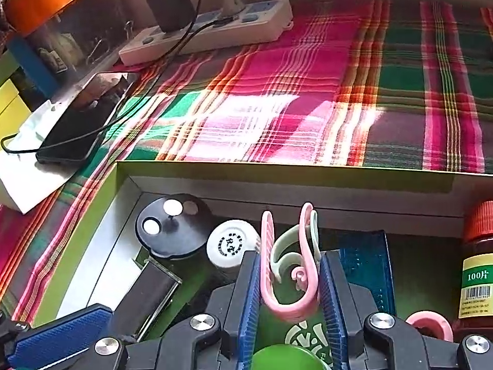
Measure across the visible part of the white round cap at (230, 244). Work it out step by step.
True size ≈ 2.7 cm
Edges: (214, 265), (248, 222)
Size in the image = √((248 - 214)² + (265 - 222)²) = 55 px
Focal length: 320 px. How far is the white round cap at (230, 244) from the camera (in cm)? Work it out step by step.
Depth = focal length · true size / size in the image = 320 · 2.7 / 55 = 15.7 cm
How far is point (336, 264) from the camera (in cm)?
11.0
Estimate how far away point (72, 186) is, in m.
0.26
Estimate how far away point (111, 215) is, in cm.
19.2
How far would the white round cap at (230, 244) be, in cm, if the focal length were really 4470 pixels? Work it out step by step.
Depth = focal length · true size / size in the image = 4470 · 2.7 / 55 = 219.4 cm
